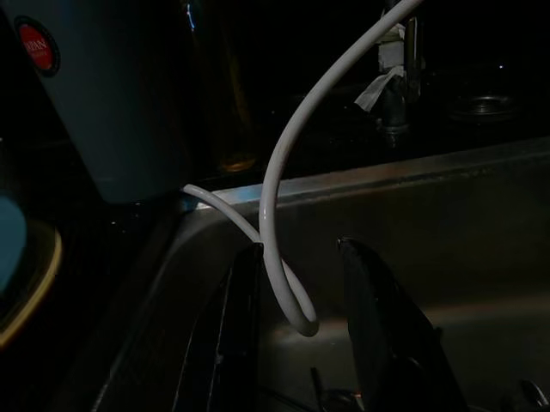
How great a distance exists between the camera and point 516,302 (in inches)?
16.60

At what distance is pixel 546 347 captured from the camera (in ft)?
1.287

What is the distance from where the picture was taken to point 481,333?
412 millimetres

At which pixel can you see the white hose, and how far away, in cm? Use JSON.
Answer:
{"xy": [289, 292], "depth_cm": 22.2}

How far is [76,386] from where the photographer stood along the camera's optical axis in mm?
202

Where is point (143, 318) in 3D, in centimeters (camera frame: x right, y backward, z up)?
(-10.3, -27.6, -9.6)

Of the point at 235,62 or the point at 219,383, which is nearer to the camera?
the point at 219,383

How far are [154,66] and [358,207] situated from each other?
25.7 centimetres

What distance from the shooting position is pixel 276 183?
0.248m

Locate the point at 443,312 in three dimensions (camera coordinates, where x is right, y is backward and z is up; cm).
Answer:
(21.4, -43.3, -14.3)

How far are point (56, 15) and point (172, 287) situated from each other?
0.251 meters

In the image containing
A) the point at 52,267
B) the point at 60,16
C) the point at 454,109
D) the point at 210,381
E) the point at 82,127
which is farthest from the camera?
the point at 454,109

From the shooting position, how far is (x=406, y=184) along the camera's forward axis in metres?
0.378

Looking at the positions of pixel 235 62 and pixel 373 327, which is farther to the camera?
pixel 235 62

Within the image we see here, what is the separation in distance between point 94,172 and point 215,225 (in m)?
0.138

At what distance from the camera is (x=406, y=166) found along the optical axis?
38.2 cm

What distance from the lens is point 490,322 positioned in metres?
0.417

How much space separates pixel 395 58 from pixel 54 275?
375 millimetres
